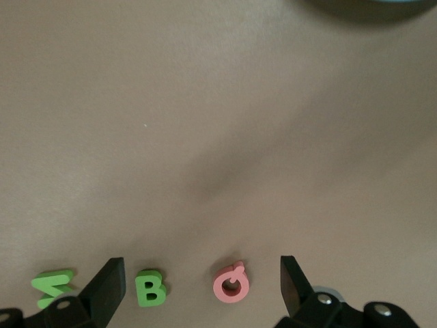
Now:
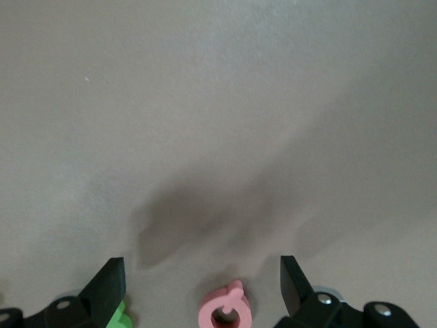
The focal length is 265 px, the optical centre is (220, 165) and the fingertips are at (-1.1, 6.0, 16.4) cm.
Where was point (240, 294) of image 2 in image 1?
[242, 270]
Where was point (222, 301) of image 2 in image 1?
[229, 275]
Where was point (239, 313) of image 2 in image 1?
[240, 282]
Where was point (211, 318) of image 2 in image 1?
[221, 286]
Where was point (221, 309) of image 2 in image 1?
[229, 280]
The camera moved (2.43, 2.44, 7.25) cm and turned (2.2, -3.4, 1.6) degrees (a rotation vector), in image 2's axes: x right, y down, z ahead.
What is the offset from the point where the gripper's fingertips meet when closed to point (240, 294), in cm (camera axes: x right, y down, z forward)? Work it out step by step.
Same point in image 1: (242, 270)
Lens distortion: small
Corrected for the turn = (242, 270) rotated by (-2.2, 3.4, -1.6) degrees = (262, 282)
Shift in x = 262 − 240 = 22 px
Pixels from centre = 262 − 220 = 42 px
Depth = (focal length × move right − pixels from centre × move ahead) / shift = (265 × 2.43 − 42 × 7.25) / 22 = (643.95 − 304.5) / 22 = 339.45 / 22 = 15.4 cm
Right of the camera = (x − centre x) × depth / focal length = (240 − 220) × 15.4 / 265 = 1.2 cm
Down from the camera = (y − centre y) × depth / focal length = (294 − 165) × 15.4 / 265 = 7.5 cm
From the fingertips = (right, down, depth) − fingertips = (1.2, 7.5, 15.4) − (-1.1, 6.0, 16.4) = (2.3, 1.5, -1.0) cm
Between the fingers? maybe
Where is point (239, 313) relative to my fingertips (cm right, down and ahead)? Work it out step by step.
Same point in image 1: (240, 282)
Lens distortion: small
Corrected for the turn = (240, 282) rotated by (-2.2, 3.4, -1.6) degrees = (260, 294)
Shift in x = 260 − 239 = 21 px
Pixels from centre = 260 − 220 = 40 px
Depth = (focal length × move right − pixels from centre × move ahead) / shift = (265 × 2.43 − 40 × 7.25) / 21 = (643.95 − 290) / 21 = 353.95 / 21 = 16.9 cm
Right of the camera = (x − centre x) × depth / focal length = (239 − 220) × 16.9 / 265 = 1.2 cm
Down from the camera = (y − centre y) × depth / focal length = (313 − 165) × 16.9 / 265 = 9.4 cm
From the fingertips = (right, down, depth) − fingertips = (1.2, 9.4, 16.9) − (-1.1, 6.0, 16.4) = (2.3, 3.4, 0.5) cm
Between the fingers? no
